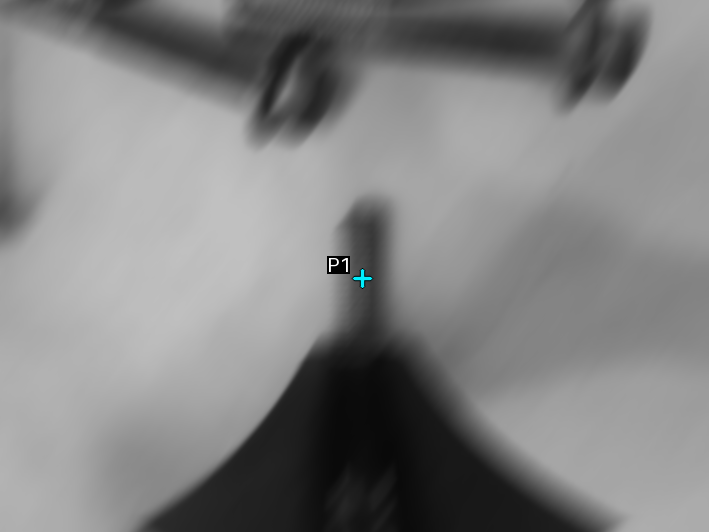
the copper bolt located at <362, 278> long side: 28 mm
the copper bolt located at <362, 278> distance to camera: 111 mm
